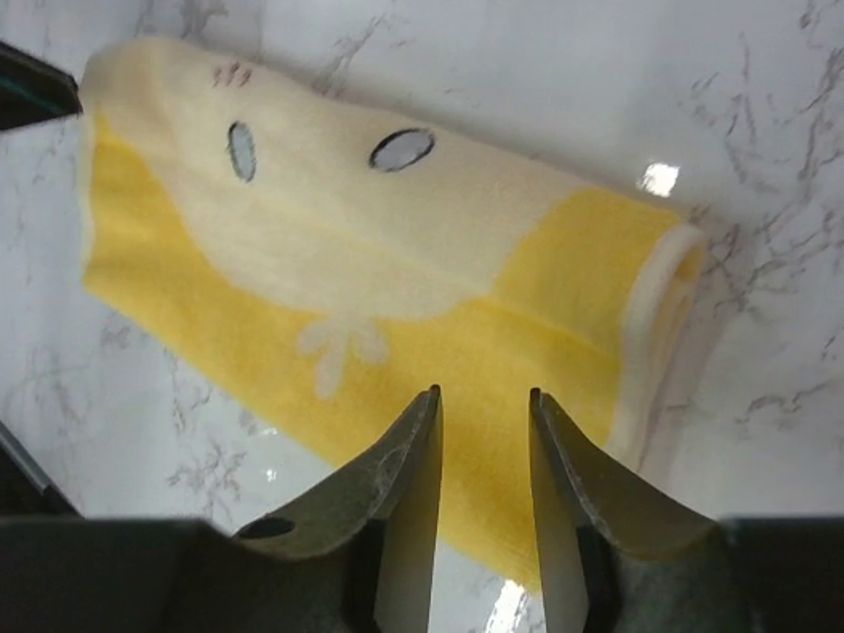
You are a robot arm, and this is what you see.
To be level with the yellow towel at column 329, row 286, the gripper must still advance 7.0 centimeters.
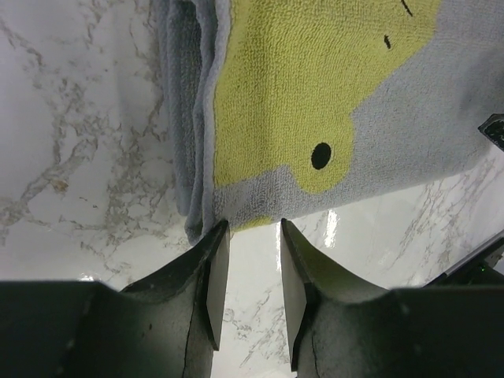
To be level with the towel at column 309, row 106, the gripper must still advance 4.1 centimeters.
